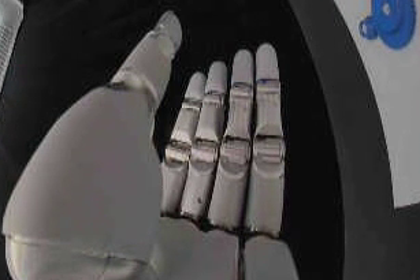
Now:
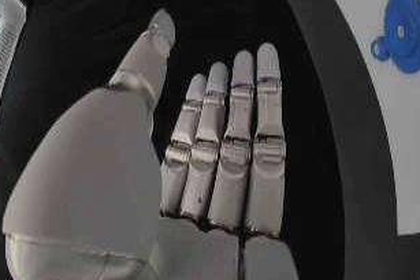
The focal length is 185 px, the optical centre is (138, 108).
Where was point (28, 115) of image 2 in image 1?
[27, 112]
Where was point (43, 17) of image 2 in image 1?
[40, 14]
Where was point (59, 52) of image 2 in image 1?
[57, 49]
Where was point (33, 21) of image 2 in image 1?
[30, 18]
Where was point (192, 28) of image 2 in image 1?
[189, 20]
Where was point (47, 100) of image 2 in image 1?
[46, 97]
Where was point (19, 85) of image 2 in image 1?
[18, 83]
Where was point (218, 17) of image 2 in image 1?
[215, 9]
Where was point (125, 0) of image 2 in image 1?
out of view
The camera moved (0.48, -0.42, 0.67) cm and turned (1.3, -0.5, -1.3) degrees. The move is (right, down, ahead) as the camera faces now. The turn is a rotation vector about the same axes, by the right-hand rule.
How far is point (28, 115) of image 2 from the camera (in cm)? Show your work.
In image 1: (27, 112)
Lens distortion: too large to triangulate
Estimated depth ≈ 106.3 cm
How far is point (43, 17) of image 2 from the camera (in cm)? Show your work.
In image 1: (40, 14)
Lens distortion: too large to triangulate
Estimated depth ≈ 128.9 cm
